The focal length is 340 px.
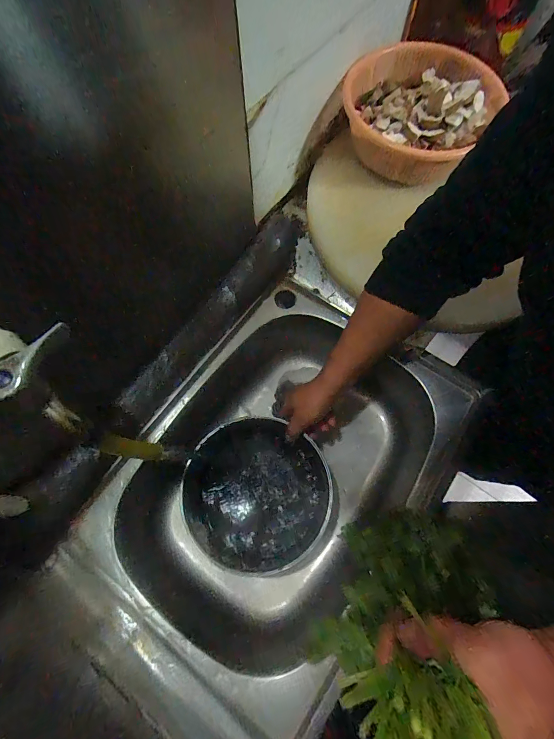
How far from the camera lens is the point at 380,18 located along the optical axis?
0.502 metres

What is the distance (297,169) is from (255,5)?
260mm

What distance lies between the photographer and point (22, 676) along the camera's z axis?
0.384m

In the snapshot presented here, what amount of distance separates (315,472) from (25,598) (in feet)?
1.515

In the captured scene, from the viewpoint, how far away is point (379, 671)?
0.224 m

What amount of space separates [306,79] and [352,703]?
648 mm

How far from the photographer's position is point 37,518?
468 mm

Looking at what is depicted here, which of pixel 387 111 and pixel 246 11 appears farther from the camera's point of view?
pixel 387 111

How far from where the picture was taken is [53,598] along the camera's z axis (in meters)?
0.441

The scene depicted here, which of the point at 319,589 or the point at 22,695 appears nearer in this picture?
the point at 22,695

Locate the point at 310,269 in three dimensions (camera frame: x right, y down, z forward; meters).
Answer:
(0.061, -0.184, 0.626)

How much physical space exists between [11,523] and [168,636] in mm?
258

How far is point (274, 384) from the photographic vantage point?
0.761 metres

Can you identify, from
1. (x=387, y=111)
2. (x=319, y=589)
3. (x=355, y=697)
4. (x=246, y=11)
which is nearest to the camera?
(x=355, y=697)

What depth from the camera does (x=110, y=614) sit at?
1.489 ft

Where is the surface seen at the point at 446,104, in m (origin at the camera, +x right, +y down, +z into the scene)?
(0.239, -0.373, 0.480)

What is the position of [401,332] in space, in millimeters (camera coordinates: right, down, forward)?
(163, -48, 444)

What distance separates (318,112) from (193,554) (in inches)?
30.96

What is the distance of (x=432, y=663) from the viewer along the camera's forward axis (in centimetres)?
21.2

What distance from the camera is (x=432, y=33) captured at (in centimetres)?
58.1

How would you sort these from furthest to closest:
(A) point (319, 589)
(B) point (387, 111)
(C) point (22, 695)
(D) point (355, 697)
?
(A) point (319, 589)
(B) point (387, 111)
(C) point (22, 695)
(D) point (355, 697)

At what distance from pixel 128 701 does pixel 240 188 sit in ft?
2.292
